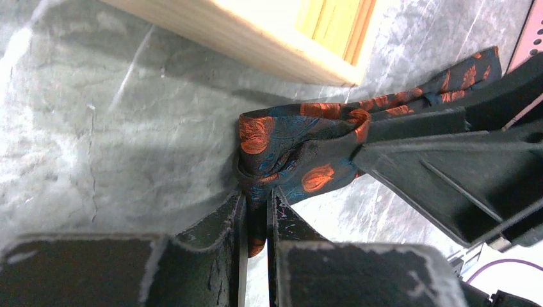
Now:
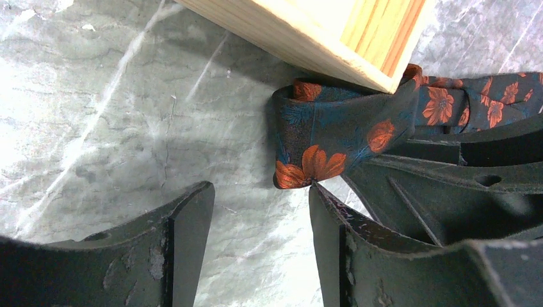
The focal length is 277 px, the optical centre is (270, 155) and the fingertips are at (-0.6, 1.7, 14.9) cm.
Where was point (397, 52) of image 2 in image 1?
[359, 37]
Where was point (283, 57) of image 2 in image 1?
[225, 51]
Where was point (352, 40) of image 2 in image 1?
[307, 28]
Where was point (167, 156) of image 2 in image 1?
[94, 182]
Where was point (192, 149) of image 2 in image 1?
[127, 169]
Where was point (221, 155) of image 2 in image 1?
[168, 172]
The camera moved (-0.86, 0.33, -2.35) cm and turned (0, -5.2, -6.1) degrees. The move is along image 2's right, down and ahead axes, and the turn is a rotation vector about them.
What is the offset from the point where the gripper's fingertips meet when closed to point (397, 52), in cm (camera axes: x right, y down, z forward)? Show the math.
Same point in image 1: (359, 37)
Lens distortion: small
Corrected for the turn = (359, 37) rotated by (0, 5.2, 6.1) degrees = (400, 45)
Parallax in y = 45 - 52 = -7 px, too small to triangulate
Depth by eye: about 13.1 cm
Right of the camera = (x - centre x) * depth / focal length = (397 - 270) * 13.1 / 277 = 6.0 cm
Down from the camera = (y - centre y) * depth / focal length = (52 - 155) * 13.1 / 277 = -4.9 cm
From the fingertips = (right, down, depth) - fingertips = (6.0, -4.9, 13.1) - (-0.6, 1.7, 14.9) = (6.6, -6.6, -1.8) cm
Would the fingertips close on that exact spot? no
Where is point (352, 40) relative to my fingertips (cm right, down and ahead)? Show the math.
Same point in image 1: (307, 28)
Lens distortion: small
Corrected for the turn = (307, 28) rotated by (0, 5.2, 6.1) degrees = (347, 32)
Parallax in y = 32 - 40 = -8 px, too small to triangulate
Depth by eye: about 15.6 cm
Right of the camera = (x - centre x) * depth / focal length = (352 - 270) * 15.6 / 277 = 4.6 cm
Down from the camera = (y - centre y) * depth / focal length = (40 - 155) * 15.6 / 277 = -6.5 cm
From the fingertips = (right, down, depth) - fingertips = (4.6, -6.5, 15.6) - (-0.6, 1.7, 14.9) = (5.2, -8.2, 0.7) cm
Would the fingertips close on that exact spot? no
